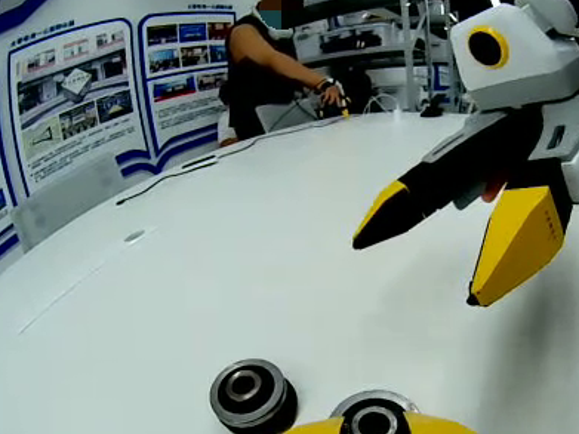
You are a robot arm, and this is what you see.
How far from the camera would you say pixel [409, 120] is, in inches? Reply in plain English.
Pixel [409, 120] has a depth from the camera of 44.8 in.
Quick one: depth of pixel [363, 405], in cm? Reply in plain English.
In camera coordinates, pixel [363, 405] has a depth of 11.2 cm.
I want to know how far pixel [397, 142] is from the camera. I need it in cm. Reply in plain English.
From the viewpoint of this photo, pixel [397, 142] is 71.6 cm away.
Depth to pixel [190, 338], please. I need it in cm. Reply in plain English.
Pixel [190, 338] is at a depth of 21.2 cm.
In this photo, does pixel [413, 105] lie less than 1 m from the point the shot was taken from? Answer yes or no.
No.
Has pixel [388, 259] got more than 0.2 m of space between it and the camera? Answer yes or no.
Yes.
